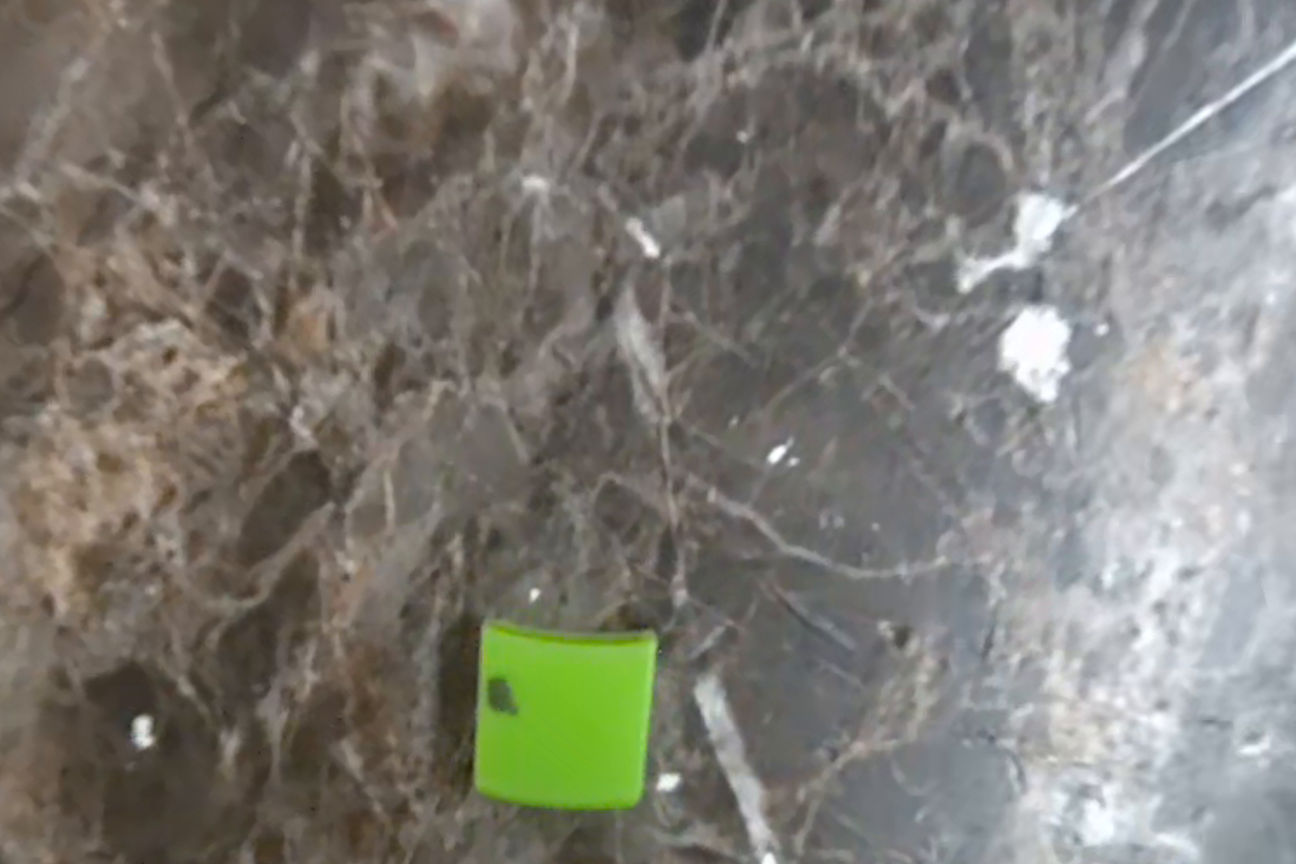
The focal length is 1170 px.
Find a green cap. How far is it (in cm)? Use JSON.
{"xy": [562, 687], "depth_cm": 12.0}
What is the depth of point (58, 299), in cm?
12.6
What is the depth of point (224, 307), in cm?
12.6
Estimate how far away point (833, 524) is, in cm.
12.8
